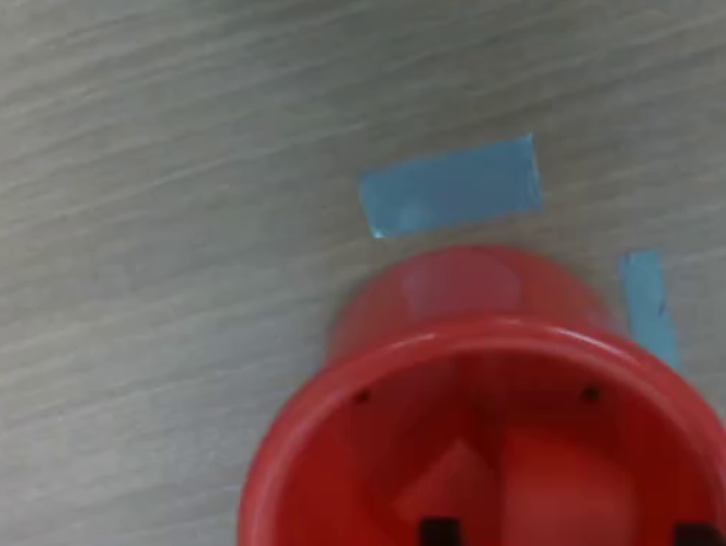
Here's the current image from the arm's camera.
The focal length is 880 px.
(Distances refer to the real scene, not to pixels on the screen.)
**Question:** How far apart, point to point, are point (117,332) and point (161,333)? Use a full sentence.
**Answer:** The distance of point (117,332) from point (161,333) is about 11mm.

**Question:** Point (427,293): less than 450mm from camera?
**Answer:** Yep

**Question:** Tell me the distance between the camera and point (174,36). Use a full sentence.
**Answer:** Point (174,36) lies at roughly 210mm from the camera.

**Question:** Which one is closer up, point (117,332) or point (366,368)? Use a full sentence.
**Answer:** Of point (117,332) and point (366,368), the lower depth value goes to point (366,368).

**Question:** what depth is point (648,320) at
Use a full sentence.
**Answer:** The scene depth at point (648,320) is 226mm.

